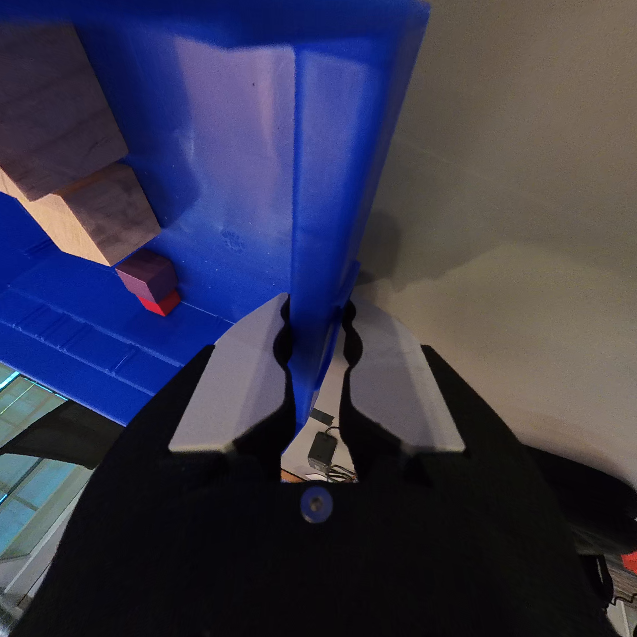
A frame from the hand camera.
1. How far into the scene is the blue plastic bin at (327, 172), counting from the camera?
6.2 centimetres
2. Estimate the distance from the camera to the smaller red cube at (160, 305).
21.5 centimetres
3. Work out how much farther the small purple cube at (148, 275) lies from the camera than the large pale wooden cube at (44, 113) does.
8.1 centimetres
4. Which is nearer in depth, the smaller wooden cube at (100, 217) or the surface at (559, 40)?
the surface at (559, 40)
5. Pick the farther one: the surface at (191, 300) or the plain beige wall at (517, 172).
the surface at (191, 300)
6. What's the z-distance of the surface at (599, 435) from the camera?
16.0 centimetres
